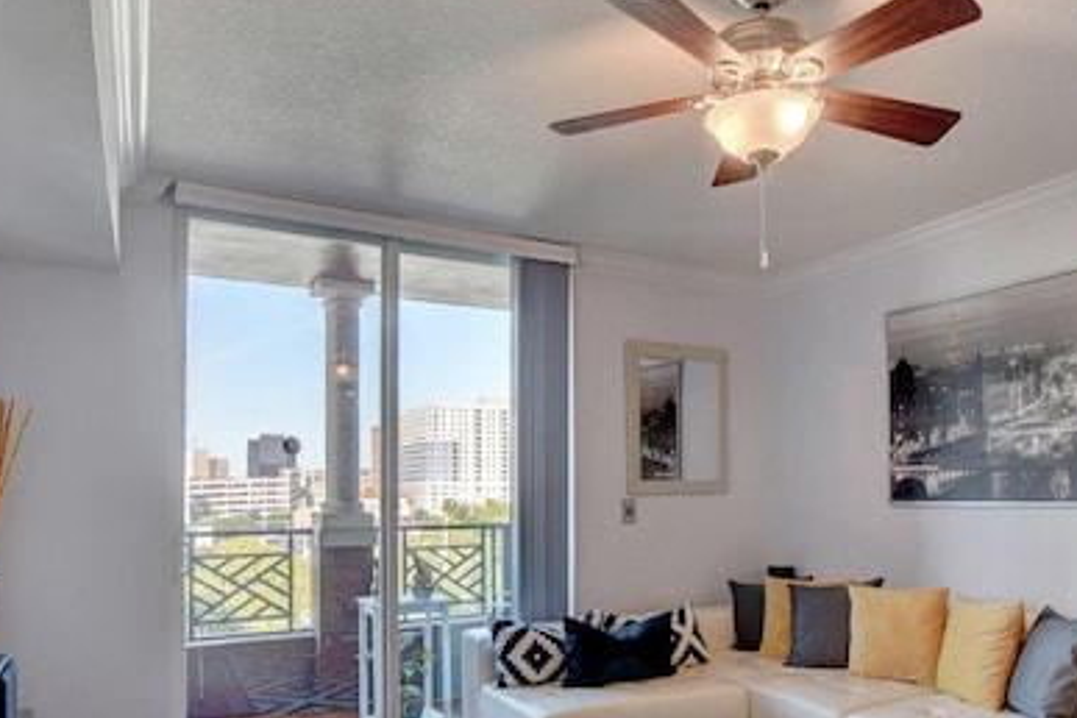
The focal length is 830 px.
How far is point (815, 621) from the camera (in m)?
3.947
